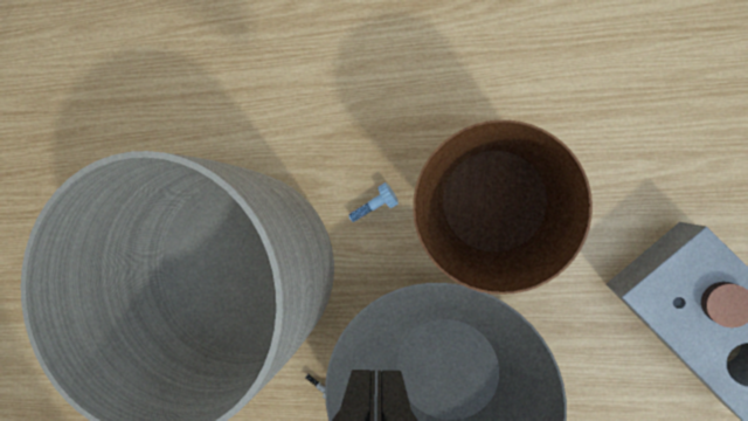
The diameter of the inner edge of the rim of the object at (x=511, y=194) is 8.5 centimeters.
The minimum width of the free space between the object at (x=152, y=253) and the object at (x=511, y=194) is 8.1 centimeters.
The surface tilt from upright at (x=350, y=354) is 29 deg.
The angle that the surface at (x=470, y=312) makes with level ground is 56 deg.
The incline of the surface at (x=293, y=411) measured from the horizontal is 0 deg.
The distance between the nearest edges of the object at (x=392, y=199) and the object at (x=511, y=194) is 3.2 centimeters.
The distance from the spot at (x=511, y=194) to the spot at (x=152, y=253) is 29.6 centimeters.
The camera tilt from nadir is 12 deg.
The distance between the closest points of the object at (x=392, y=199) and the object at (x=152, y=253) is 2.3 centimeters.
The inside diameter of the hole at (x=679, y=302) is 0.8 centimeters.
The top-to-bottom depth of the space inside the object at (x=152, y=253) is 13.2 centimeters.
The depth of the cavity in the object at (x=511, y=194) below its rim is 13.3 centimeters.
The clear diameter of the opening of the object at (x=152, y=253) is 16.6 centimeters.
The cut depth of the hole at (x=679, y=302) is 0.7 centimeters.
